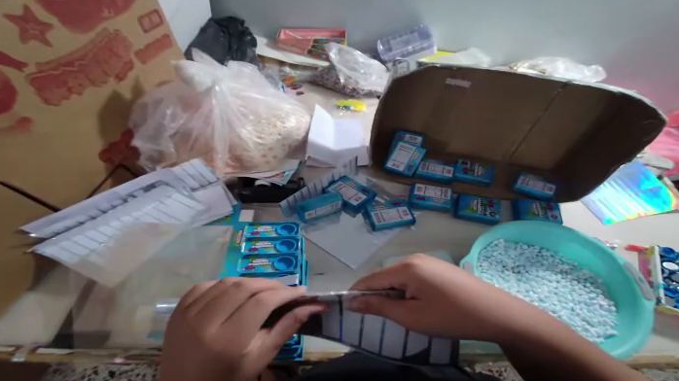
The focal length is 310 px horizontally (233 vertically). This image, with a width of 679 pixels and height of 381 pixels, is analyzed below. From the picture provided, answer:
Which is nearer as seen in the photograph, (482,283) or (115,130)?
(482,283)

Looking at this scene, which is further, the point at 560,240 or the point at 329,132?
the point at 329,132

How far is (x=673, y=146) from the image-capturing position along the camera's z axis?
46.59 inches

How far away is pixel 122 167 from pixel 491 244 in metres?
0.818

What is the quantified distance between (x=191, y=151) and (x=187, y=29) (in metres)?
0.519

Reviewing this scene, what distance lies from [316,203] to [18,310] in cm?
61.6

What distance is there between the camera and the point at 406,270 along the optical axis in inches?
8.86

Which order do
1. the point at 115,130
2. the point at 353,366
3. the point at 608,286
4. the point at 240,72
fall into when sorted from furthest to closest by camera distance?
the point at 240,72, the point at 115,130, the point at 608,286, the point at 353,366

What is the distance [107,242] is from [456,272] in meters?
0.667

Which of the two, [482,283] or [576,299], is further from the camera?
[576,299]

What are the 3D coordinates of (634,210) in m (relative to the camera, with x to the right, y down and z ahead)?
(0.795, 0.072, 0.776)

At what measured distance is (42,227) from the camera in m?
0.562

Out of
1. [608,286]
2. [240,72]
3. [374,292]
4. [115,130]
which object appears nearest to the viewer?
[374,292]

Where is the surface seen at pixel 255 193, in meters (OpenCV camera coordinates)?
(-0.183, 0.011, 0.684)

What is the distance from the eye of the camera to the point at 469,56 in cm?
105.0

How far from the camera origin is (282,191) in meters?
0.681

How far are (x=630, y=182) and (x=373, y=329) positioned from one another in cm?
98.0

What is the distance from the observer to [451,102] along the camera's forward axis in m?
0.746

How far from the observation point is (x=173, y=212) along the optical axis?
663mm

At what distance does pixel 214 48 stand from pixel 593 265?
3.840 ft

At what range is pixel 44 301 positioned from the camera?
1.954 ft

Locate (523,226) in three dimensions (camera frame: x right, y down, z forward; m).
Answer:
(0.399, 0.104, 0.636)

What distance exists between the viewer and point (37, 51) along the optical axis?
0.487 m
